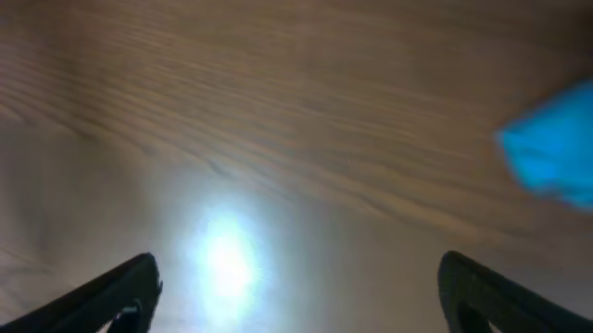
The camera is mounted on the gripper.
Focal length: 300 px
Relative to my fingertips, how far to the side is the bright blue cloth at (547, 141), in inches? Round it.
right: 9 in

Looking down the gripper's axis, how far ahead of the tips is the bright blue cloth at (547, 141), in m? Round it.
about 0.17 m

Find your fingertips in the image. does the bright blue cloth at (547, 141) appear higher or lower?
higher

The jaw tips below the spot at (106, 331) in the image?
no

